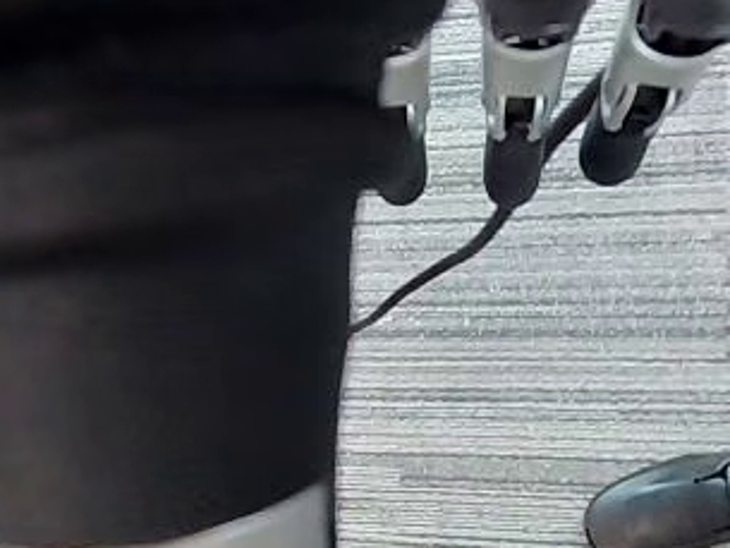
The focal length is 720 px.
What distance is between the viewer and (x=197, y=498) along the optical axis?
6.9 centimetres

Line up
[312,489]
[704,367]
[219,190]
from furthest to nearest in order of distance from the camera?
[704,367] → [312,489] → [219,190]

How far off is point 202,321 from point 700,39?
0.352ft

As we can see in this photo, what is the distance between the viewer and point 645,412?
1.954ft

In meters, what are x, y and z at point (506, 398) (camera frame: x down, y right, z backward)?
(0.111, 0.126, -0.634)

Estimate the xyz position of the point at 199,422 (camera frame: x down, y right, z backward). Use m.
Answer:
(0.014, -0.016, -0.068)

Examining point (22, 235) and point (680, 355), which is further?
point (680, 355)

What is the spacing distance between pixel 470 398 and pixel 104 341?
0.60 metres

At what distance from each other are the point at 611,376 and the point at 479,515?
168 millimetres

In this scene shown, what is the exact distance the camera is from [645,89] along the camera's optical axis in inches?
5.90

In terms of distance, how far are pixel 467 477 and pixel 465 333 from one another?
0.429 feet

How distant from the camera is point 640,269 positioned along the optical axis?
0.63 m

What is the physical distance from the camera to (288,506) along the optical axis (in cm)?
7.4

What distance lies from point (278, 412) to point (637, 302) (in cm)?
60.5

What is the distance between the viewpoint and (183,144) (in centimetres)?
5.0

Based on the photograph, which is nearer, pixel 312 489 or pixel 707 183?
pixel 312 489

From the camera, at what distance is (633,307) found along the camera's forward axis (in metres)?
0.62

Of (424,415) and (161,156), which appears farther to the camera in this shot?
(424,415)

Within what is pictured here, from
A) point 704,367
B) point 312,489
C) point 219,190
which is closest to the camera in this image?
point 219,190

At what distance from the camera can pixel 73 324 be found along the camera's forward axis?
0.211 ft

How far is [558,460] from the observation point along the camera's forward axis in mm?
606

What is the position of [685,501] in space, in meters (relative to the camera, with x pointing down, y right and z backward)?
(0.171, 0.242, -0.518)
